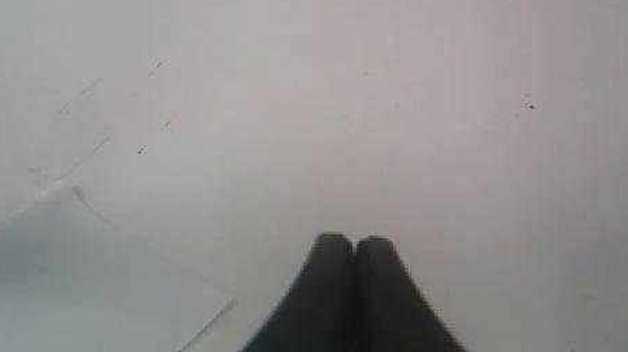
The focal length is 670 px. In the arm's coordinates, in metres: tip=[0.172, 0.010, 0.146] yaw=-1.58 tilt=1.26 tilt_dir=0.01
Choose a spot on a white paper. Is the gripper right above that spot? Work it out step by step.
White paper: at (41, 332)
Spot straight below the gripper: below the image
Offset right in the image: about -0.141 m
Offset up in the image: about 0.098 m
Image right, in the arm's axes = (cos(yaw), sin(yaw)) = (cos(-1.58), sin(-1.58)) = (-0.009, -1.000)
Image up, in the arm's axes = (-sin(yaw), cos(yaw)) = (1.000, -0.009)
Move = offset right * image right + offset up * image up = -0.141 * (-0.009, -1.000) + 0.098 * (1.000, -0.009) = (0.099, 0.140) m
Goal = tip + move = (0.172, 0.010) + (0.099, 0.140) = (0.271, 0.150) m
Distance to move = sqrt(0.099^2 + 0.140^2) = 0.171 m
Lined up (within 0.02 m)? 0.171 >= 0.02, so no
